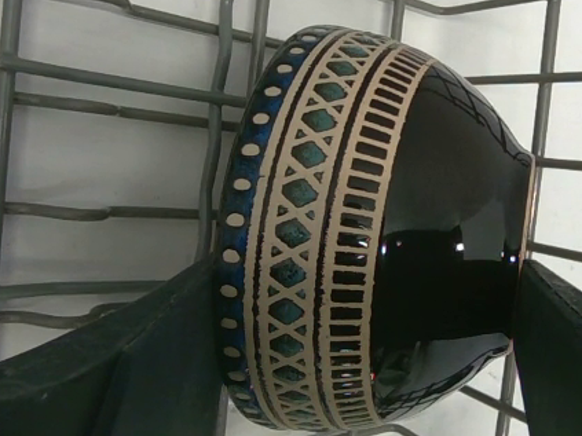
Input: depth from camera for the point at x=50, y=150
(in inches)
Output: Approx. 6.8 inches
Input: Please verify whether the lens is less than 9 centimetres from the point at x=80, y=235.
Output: No
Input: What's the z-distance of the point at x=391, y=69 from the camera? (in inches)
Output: Approx. 4.9 inches
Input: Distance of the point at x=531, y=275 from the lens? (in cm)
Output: Approx. 12.3 centimetres
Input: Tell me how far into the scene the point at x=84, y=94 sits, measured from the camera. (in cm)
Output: Approx. 17.4 centimetres
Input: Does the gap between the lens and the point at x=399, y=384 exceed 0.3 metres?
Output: No
